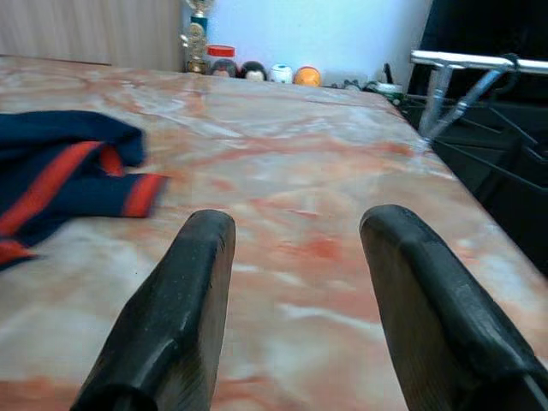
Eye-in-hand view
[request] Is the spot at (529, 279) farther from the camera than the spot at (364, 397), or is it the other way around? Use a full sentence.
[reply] Of the spot at (529, 279) and the spot at (364, 397), the more distant from the viewpoint is the spot at (529, 279).
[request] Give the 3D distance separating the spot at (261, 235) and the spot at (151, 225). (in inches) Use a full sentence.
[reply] The spot at (261, 235) and the spot at (151, 225) sit about 3.1 inches from each other.
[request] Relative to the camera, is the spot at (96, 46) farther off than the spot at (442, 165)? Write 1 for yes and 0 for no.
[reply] 1
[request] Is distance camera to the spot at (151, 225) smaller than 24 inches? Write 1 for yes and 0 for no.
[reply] 1
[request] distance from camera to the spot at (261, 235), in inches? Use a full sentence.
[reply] The depth of the spot at (261, 235) is 9.8 inches.
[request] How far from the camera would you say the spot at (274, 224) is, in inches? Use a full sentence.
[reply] The depth of the spot at (274, 224) is 10.3 inches.
